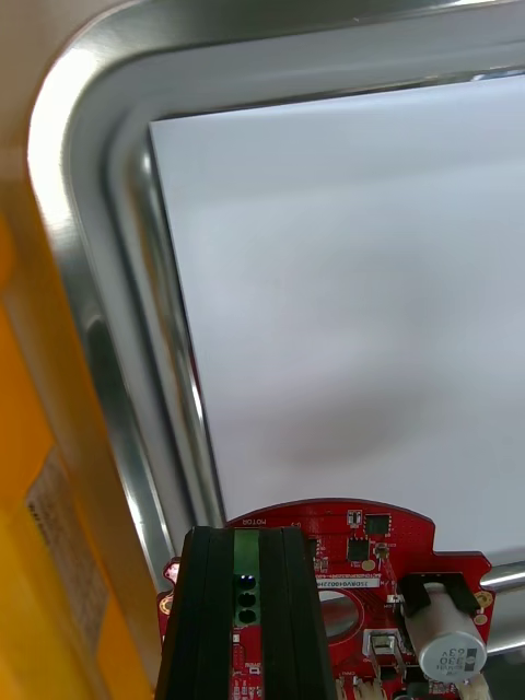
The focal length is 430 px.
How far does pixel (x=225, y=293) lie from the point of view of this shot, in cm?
It's roughly 14.8 cm from the lens.
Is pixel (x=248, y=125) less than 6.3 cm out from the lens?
no
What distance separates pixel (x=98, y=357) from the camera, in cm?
About 12.4 cm from the camera.
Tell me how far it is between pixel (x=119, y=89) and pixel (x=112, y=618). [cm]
Roughly 18.6 cm in a straight line.
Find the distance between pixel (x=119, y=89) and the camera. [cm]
10.9 cm, roughly.
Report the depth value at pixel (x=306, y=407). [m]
Pixel (x=306, y=407) sits about 0.166 m away.
